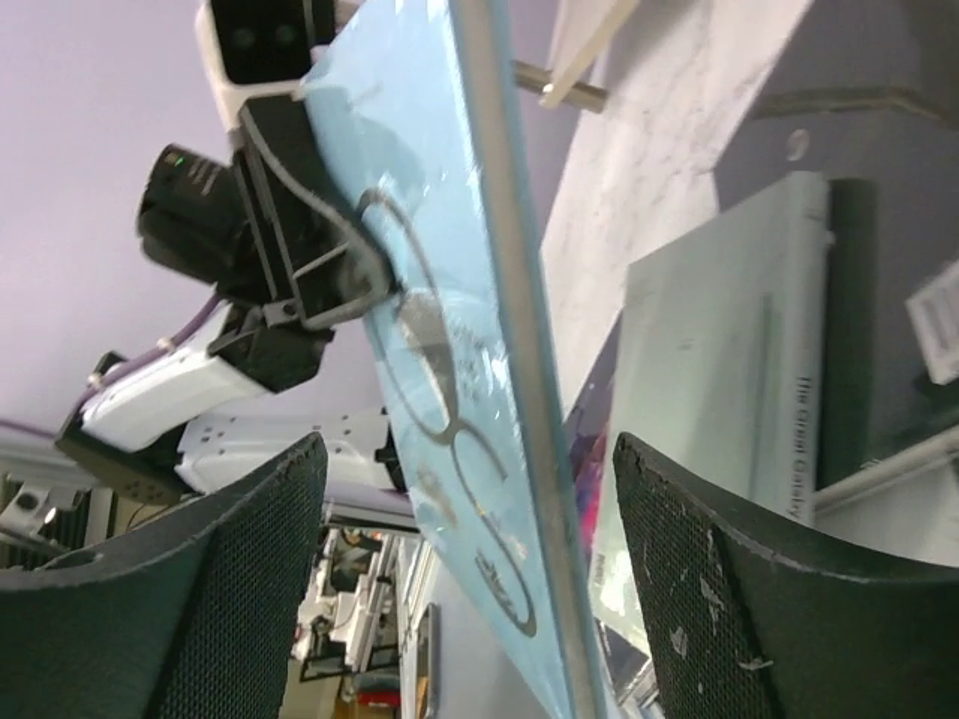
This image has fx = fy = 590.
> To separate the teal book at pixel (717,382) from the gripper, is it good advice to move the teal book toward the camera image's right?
yes
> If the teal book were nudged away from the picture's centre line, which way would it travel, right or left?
right
